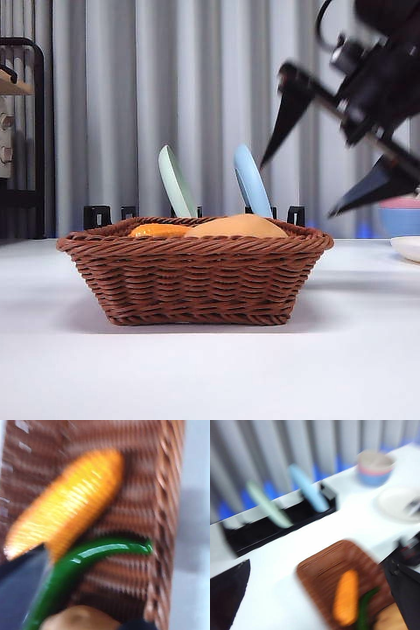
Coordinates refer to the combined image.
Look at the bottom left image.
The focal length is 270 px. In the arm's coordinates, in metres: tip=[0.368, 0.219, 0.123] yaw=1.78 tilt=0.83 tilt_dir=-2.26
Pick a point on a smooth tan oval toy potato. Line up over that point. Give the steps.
Smooth tan oval toy potato: at (76, 626)
Where the gripper would land: (206, 556)
Error right in the image: about 0.028 m, after correcting for the viewing angle (in raw pixels, the point is left of the landing spot)
Error up in the image: about -0.021 m
Image right, in the arm's axes = (cos(yaw), sin(yaw)) = (cos(1.78), sin(1.78)) = (-0.208, 0.978)
Image up, in the arm's axes = (-sin(yaw), cos(yaw)) = (-0.978, -0.208)
Move = error right * image right + error up * image up = 0.028 * (-0.208, 0.978) + (-0.021) * (-0.978, -0.208) = (0.015, 0.032) m
Target = tip + move = (0.368, 0.219) + (0.015, 0.032) = (0.383, 0.251) m
Length of the move = sqrt(0.015^2 + 0.032^2) = 0.035 m
Lined up already (within 0.02 m)? 0.035 >= 0.02, so no
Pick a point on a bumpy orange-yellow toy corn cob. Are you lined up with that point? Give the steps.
Bumpy orange-yellow toy corn cob: at (65, 503)
Where the gripper would land: (206, 556)
Error right in the image: about -0.095 m
Error up in the image: about 0.042 m
Image right, in the arm's axes = (cos(yaw), sin(yaw)) = (cos(1.78), sin(1.78)) = (-0.208, 0.978)
Image up, in the arm's axes = (-sin(yaw), cos(yaw)) = (-0.978, -0.208)
Move = error right * image right + error up * image up = -0.095 * (-0.208, 0.978) + 0.042 * (-0.978, -0.208) = (-0.021, -0.102) m
Target = tip + move = (0.368, 0.219) + (-0.021, -0.102) = (0.347, 0.117) m
Length of the move = sqrt((-0.021)^2 + (-0.102)^2) = 0.104 m
Lined up (within 0.02 m)? 0.104 >= 0.02, so no
